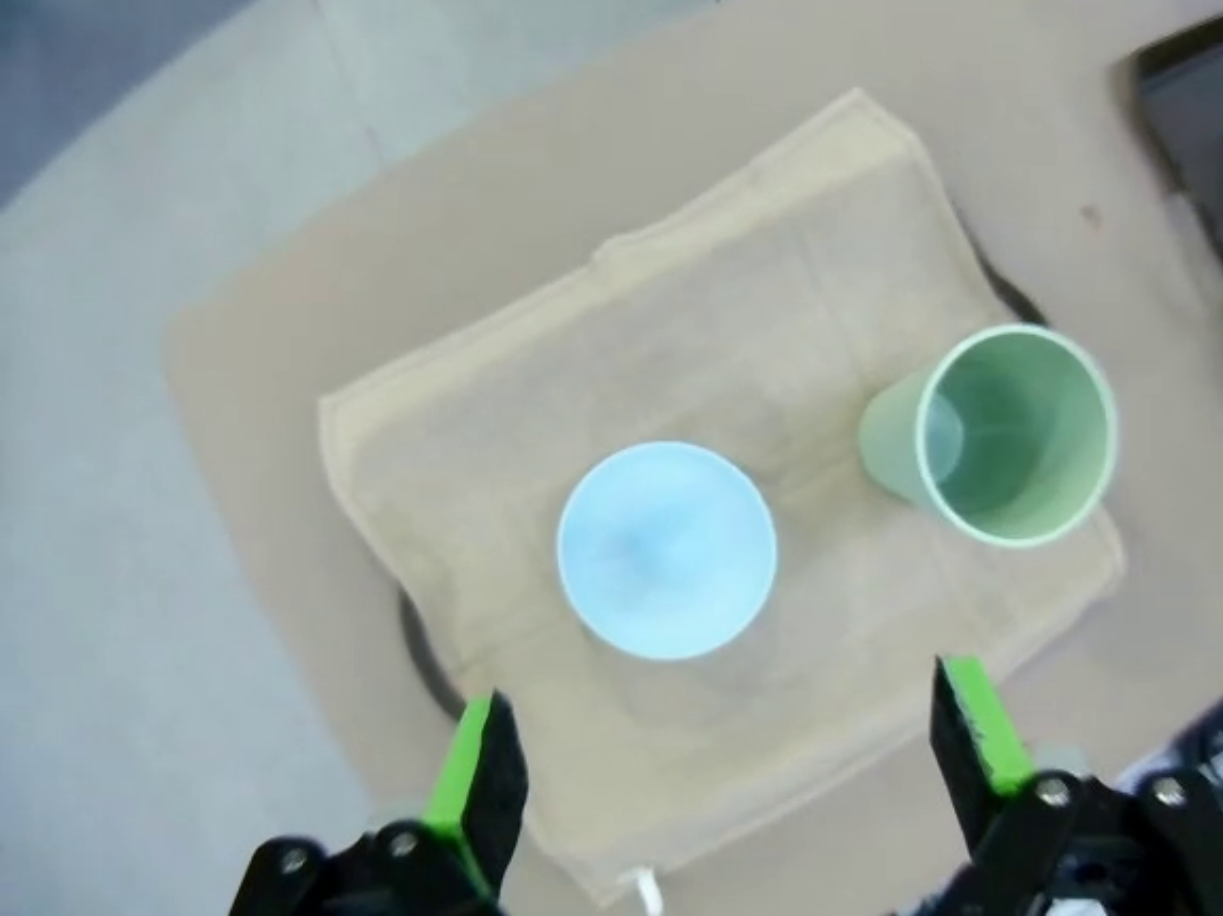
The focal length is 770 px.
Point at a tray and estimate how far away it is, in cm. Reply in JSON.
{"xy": [1219, 84], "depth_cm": 40.3}
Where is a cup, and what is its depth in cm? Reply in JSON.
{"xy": [996, 437], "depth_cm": 37.7}
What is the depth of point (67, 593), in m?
1.161
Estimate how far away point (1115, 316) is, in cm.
42.5
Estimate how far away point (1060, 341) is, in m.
0.281
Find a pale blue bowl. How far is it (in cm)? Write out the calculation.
Position in the image: (665, 531)
Edge pixels: (559, 550), (776, 550)
Size in the image = 776 - 559 = 217 px
Actual size ≈ 11.4 cm
Distance = focal length × actual size / size in the image = 770 × 11.4 / 217 = 40.5 cm
